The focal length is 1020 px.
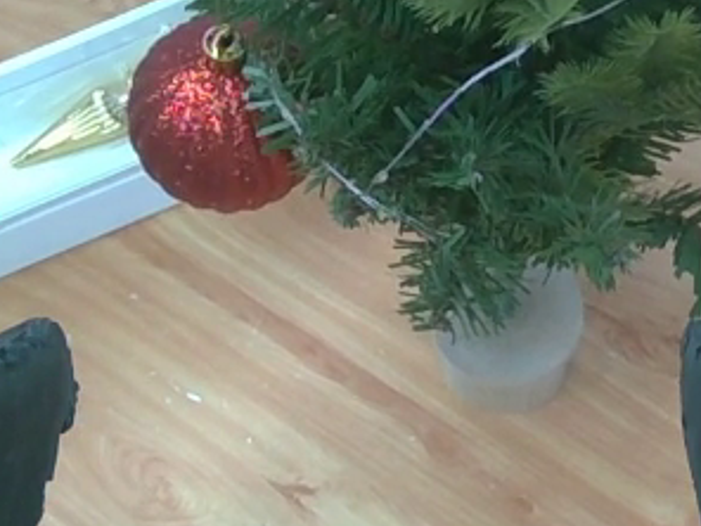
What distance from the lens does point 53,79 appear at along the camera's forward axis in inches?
23.07

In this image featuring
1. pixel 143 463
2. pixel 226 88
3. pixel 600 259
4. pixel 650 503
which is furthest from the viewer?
pixel 143 463

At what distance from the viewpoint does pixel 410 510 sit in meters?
0.50

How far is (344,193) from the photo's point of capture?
0.774 feet

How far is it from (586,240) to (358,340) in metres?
0.31

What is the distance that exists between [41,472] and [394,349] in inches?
15.59

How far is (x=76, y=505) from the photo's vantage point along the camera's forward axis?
51.9cm

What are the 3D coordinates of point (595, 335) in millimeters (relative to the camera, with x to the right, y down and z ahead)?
(127, 37, 520)

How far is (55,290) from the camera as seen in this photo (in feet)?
1.88

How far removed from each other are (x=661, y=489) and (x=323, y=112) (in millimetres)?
322

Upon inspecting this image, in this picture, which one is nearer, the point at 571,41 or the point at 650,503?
the point at 571,41

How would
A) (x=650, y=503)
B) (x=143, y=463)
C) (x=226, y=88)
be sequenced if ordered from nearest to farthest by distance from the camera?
(x=226, y=88) < (x=650, y=503) < (x=143, y=463)

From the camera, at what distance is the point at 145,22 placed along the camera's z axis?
0.58m

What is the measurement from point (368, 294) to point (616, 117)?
0.30 metres

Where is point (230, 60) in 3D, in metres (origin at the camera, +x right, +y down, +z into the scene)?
(-0.031, -0.054, 0.269)

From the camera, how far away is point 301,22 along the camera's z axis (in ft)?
0.82

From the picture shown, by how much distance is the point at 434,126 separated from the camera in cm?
24.6

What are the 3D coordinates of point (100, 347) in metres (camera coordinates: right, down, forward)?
(-0.133, 0.045, 0.556)

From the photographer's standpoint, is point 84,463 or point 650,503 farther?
point 84,463

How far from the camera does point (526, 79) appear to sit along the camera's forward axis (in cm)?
24.5

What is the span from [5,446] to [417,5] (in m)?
0.11

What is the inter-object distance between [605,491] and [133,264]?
281 millimetres
